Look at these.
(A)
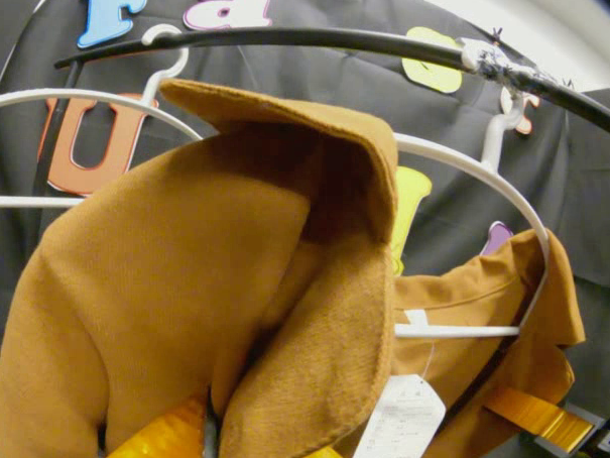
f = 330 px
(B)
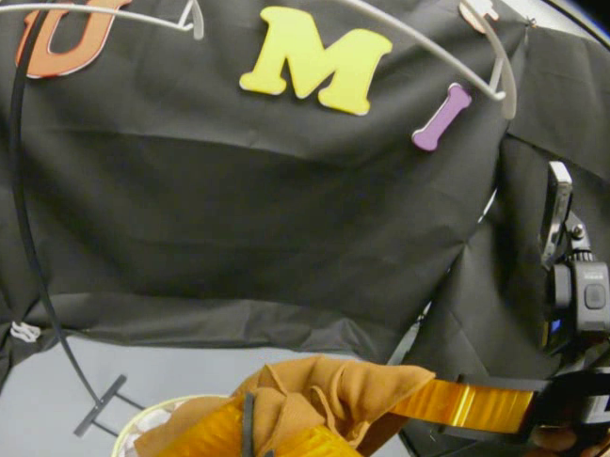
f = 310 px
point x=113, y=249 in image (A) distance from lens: 8 centimetres
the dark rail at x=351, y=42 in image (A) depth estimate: 16 centimetres
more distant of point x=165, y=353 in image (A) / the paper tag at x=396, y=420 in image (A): the paper tag at x=396, y=420 in image (A)
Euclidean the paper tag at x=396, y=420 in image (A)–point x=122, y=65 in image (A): 85 centimetres
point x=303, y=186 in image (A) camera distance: 9 centimetres
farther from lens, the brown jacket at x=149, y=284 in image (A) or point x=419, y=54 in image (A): point x=419, y=54 in image (A)
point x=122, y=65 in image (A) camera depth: 57 centimetres
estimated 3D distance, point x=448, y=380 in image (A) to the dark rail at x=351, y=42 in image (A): 23 centimetres
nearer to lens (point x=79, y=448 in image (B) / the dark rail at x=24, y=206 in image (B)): the dark rail at x=24, y=206 in image (B)
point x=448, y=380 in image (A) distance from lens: 17 centimetres
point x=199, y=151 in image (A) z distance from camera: 9 centimetres
